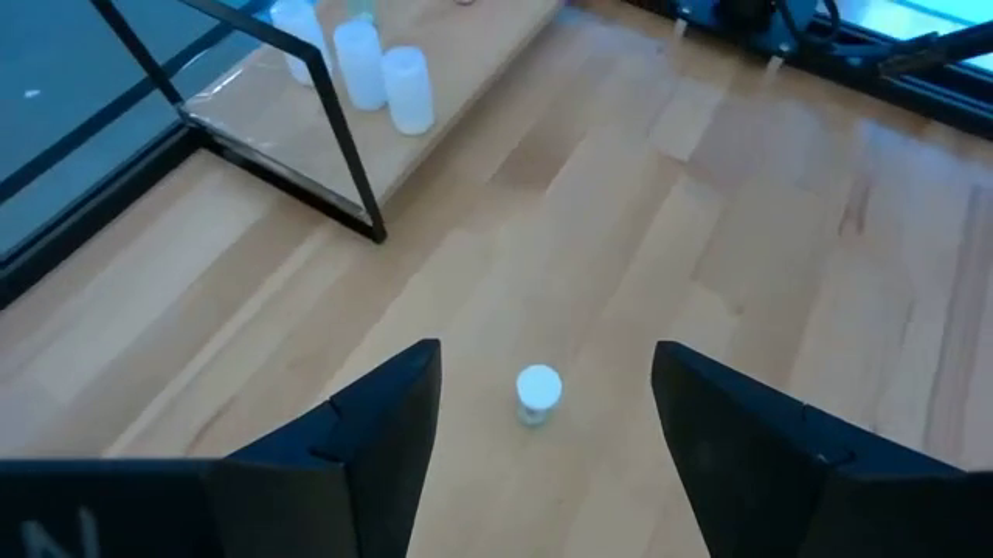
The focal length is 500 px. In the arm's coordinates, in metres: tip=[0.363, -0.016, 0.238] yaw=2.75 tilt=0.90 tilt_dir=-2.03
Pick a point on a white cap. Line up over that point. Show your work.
White cap: at (539, 382)
Going straight down, the gripper lands at: (488, 513)
Offset right in the image ≈ 0.026 m
Offset up in the image ≈ 0.064 m
Image right, in the arm's axes = (cos(yaw), sin(yaw)) = (cos(2.75), sin(2.75)) = (-0.924, 0.382)
Image up, in the arm's axes = (-sin(yaw), cos(yaw)) = (-0.382, -0.924)
Move = offset right · image right + offset up · image up = 0.026 · (-0.924, 0.382) + 0.064 · (-0.382, -0.924) = (-0.048, -0.049) m
Goal = tip + move = (0.363, -0.016) + (-0.048, -0.049) = (0.315, -0.065) m
Distance to move = √((-0.048)² + (-0.049)²) = 0.069 m
Lined up already (within 0.02 m)? 0.069 ≥ 0.02, so no
